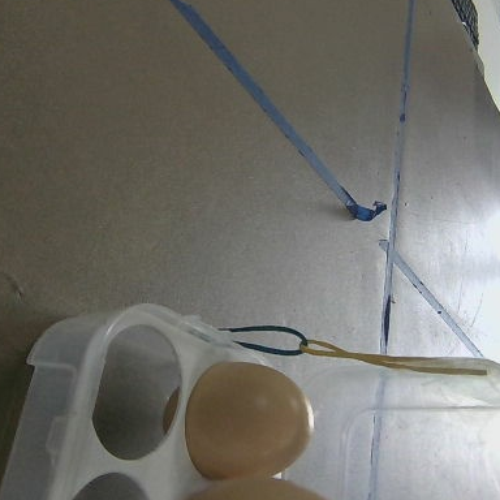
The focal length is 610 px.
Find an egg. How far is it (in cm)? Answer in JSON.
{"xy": [249, 419], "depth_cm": 21.4}
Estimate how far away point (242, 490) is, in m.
0.158
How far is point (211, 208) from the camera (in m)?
0.295
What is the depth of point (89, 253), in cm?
22.9
